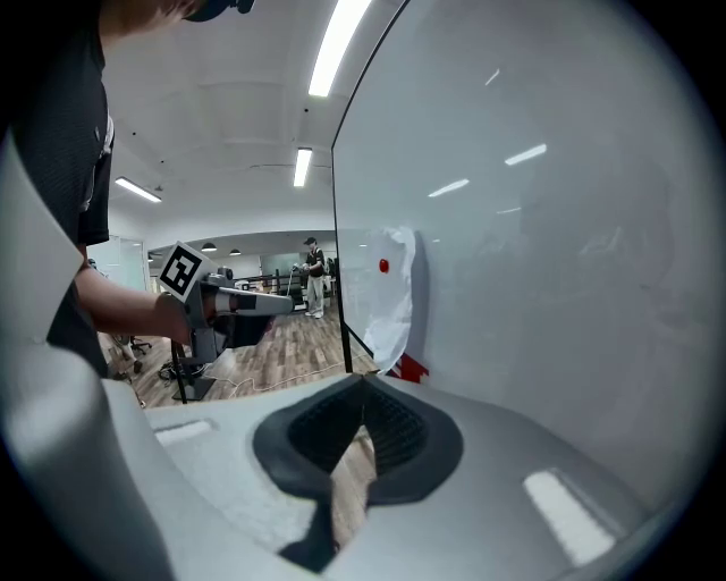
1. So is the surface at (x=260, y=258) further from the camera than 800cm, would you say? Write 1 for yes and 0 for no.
0
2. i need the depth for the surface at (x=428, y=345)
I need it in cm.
Maybe 27.0cm.
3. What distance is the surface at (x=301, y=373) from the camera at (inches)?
It's roughly 70.7in from the lens.
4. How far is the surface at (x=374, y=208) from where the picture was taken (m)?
About 0.401m from the camera.
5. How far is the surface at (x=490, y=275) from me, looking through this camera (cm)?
Maybe 16.1cm.
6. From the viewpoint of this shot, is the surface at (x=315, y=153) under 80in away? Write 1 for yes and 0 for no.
0
